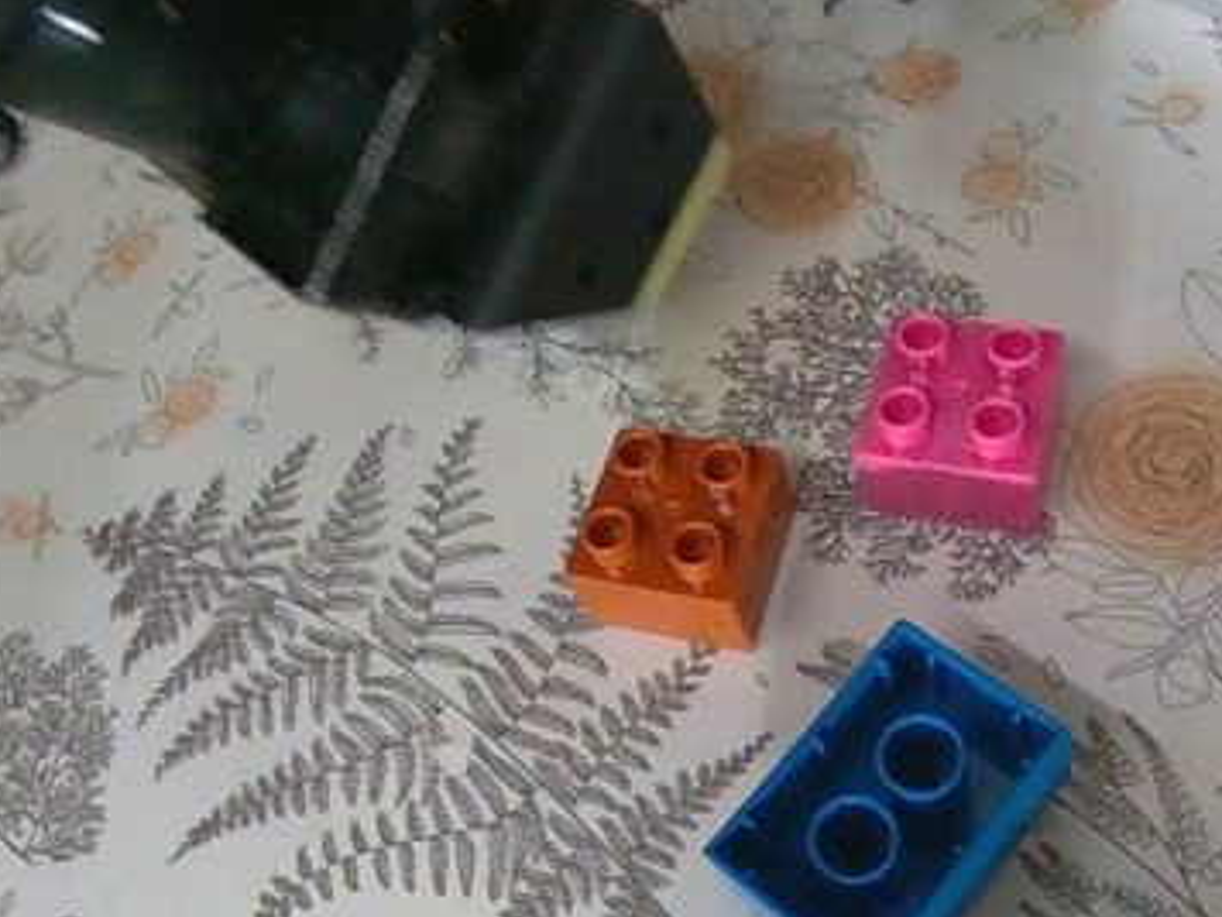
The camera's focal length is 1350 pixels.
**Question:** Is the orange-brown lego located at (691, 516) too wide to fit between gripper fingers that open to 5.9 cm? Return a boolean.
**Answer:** false

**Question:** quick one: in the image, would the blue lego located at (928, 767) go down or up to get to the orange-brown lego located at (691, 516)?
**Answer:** up

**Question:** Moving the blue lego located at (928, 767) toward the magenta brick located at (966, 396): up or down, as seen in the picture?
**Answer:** up

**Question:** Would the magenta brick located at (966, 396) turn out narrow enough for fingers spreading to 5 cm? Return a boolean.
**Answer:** true

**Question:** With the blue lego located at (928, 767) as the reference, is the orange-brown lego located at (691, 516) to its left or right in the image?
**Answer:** left

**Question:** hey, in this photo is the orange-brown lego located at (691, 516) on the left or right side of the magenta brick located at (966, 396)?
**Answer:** left

